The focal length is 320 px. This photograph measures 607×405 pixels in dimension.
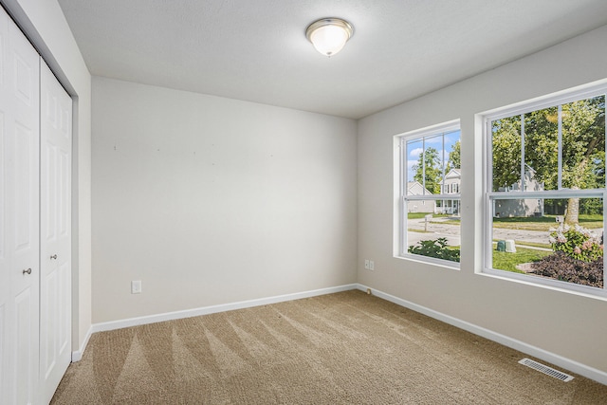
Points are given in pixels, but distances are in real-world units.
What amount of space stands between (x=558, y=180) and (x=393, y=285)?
2.15 metres

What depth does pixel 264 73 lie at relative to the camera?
3135 mm

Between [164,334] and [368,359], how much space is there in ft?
6.38

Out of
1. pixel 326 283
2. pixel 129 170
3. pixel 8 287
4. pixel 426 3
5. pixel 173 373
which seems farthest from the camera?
pixel 326 283

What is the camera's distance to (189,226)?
360 cm

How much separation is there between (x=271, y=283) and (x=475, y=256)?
2378 millimetres

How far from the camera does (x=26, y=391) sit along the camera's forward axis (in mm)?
1638

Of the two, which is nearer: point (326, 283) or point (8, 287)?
point (8, 287)

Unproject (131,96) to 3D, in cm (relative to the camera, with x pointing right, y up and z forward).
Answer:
(-180, 111, 333)

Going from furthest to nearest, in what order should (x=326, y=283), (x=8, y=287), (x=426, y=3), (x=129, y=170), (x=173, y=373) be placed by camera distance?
1. (x=326, y=283)
2. (x=129, y=170)
3. (x=173, y=373)
4. (x=426, y=3)
5. (x=8, y=287)

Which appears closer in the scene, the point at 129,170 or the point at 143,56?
the point at 143,56

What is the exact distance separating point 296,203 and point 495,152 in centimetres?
236

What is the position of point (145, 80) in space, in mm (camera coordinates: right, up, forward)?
(-1625, 1259, 3287)

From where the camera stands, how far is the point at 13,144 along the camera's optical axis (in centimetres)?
156

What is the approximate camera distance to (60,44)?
2.11m

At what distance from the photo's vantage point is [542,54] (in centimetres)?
262

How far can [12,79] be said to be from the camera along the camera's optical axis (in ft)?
5.02

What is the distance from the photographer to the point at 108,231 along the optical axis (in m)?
3.22

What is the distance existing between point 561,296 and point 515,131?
1479mm

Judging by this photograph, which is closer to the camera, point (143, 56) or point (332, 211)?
point (143, 56)

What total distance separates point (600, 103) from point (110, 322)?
4.71 m

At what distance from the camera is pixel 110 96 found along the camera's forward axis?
3232 mm

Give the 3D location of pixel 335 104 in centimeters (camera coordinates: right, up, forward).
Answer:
(41, 126, 411)
